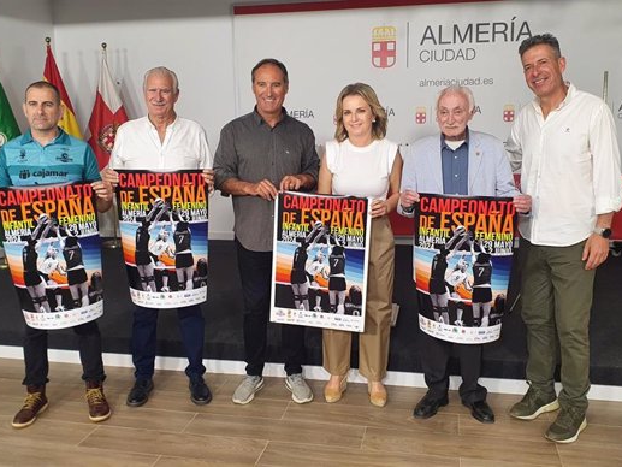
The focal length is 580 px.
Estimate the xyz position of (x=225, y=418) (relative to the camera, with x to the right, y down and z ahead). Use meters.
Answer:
(-0.40, 0.87, 2.74)

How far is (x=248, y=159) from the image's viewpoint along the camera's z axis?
2.68 meters

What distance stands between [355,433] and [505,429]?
0.67 meters

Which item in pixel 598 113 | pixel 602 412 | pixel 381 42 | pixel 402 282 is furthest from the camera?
pixel 381 42

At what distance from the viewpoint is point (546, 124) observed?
2333 millimetres

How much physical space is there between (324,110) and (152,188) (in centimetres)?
314

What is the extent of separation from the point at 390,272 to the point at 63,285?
4.77ft

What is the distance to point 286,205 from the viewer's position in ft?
8.54

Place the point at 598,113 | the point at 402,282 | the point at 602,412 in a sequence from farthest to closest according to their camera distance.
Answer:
the point at 402,282
the point at 602,412
the point at 598,113

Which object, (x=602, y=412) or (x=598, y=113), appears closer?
(x=598, y=113)

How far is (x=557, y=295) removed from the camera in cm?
243

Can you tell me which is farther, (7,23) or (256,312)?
(7,23)

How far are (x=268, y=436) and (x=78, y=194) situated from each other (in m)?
1.35

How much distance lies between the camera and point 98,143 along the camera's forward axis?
5431 mm

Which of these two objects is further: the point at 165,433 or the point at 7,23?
the point at 7,23

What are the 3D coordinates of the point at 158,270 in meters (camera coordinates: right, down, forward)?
(-0.70, 0.17, 2.68)

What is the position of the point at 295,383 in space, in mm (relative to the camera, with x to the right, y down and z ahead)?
(-78, 750, 2918)

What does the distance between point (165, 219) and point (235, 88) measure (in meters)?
3.29

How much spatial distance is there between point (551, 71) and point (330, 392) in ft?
5.76

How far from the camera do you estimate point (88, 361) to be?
8.98ft

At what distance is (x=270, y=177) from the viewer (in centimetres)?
269

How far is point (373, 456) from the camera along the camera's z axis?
2392 mm

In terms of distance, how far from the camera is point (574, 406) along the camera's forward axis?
2.48 m
